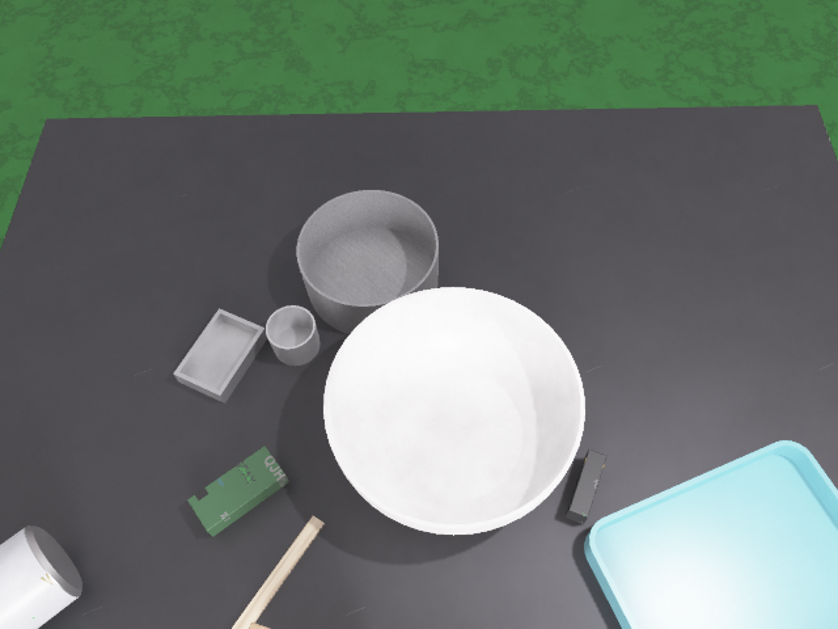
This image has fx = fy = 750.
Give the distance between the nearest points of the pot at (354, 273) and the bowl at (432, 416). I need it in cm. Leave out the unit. 1.4
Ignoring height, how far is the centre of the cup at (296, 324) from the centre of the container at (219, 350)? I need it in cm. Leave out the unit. 7.5
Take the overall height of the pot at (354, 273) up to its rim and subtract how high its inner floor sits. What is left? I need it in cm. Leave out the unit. 6.1
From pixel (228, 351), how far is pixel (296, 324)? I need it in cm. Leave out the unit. 7.4
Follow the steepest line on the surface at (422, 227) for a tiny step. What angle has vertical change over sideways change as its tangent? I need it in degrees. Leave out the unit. 89
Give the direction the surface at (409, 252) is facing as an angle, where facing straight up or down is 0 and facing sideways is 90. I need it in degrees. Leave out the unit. 0
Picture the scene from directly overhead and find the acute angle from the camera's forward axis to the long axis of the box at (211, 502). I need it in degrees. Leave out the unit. 55
